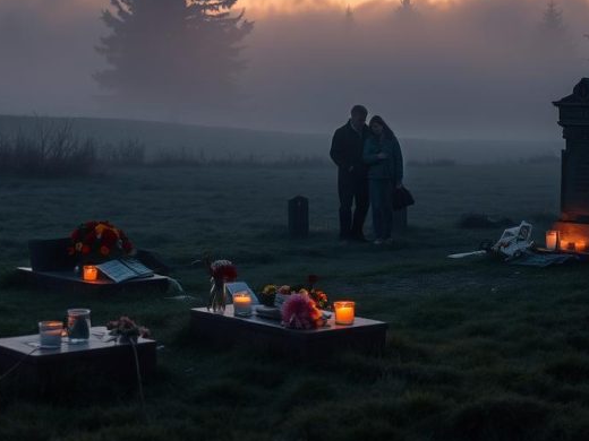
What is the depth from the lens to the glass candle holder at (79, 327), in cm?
899.2
